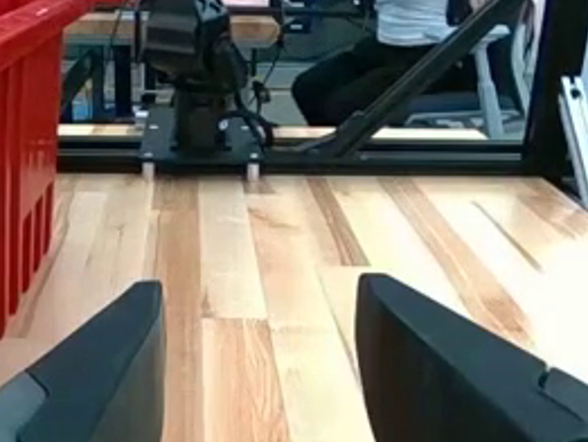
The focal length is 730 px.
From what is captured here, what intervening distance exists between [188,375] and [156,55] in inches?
14.67

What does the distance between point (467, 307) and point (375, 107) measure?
0.32 m

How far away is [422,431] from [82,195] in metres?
0.66

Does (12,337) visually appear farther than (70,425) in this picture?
Yes

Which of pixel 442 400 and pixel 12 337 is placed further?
pixel 12 337

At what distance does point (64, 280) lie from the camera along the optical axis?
536 millimetres

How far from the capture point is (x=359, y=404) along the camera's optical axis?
429 mm

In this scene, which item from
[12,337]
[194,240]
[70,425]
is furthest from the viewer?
[194,240]

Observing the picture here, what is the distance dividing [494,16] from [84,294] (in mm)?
503

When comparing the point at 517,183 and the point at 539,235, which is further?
the point at 517,183

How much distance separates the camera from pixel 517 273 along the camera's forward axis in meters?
0.61

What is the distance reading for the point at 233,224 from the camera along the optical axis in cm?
66.4

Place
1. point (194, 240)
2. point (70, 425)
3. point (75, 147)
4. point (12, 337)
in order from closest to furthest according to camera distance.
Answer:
point (70, 425)
point (12, 337)
point (194, 240)
point (75, 147)

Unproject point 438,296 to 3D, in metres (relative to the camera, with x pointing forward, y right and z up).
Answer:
(0.560, 0.104, -0.055)

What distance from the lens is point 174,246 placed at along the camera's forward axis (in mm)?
608

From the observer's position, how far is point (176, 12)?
0.68 m

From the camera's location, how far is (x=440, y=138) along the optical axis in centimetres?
89.0

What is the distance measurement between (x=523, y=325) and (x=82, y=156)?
1.568 ft

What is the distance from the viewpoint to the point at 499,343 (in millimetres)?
85

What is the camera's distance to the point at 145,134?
81.3 centimetres

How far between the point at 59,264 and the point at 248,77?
0.30 m

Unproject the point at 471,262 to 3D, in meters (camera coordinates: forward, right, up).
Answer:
(0.620, 0.142, -0.033)

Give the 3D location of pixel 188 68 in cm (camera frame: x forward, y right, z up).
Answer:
(71.0, -10.6, 15.1)
